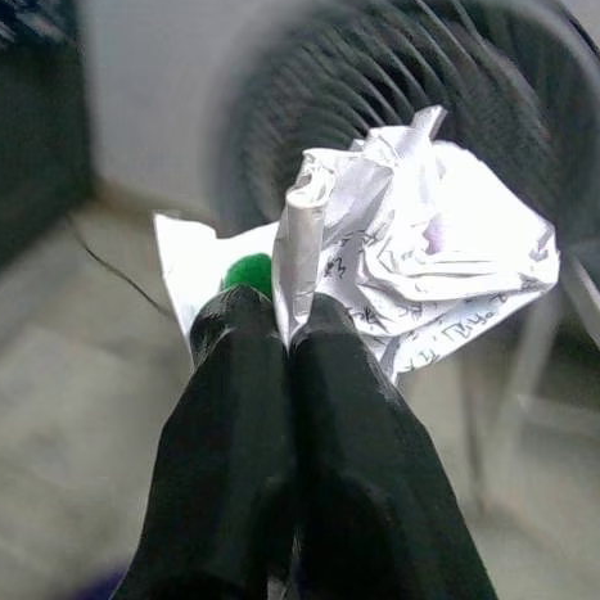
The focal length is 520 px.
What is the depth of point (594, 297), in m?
0.734
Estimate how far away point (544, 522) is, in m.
0.876
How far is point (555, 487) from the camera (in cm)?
92.1
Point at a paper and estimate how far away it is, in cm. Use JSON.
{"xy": [400, 226], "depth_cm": 10.7}
